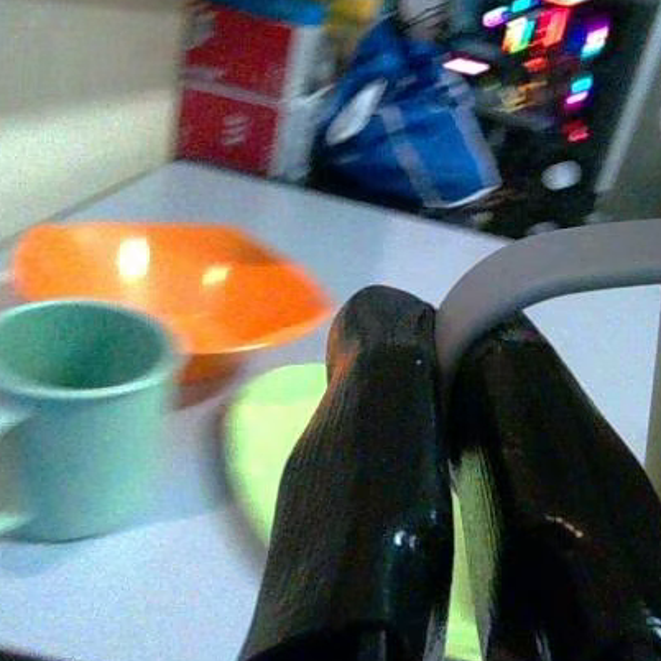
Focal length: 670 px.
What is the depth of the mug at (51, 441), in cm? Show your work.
True span ≈ 10.4 cm
Opposite edges: (32, 538), (80, 299)
Span in pixels = √((80 − 32)² + (538 − 299)²) = 244 px
Distance = focal length × true span / span in pixels = 670 × 10.4 / 244 = 28.6 cm
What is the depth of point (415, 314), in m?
0.08
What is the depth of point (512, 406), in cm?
6.7
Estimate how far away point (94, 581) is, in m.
0.28
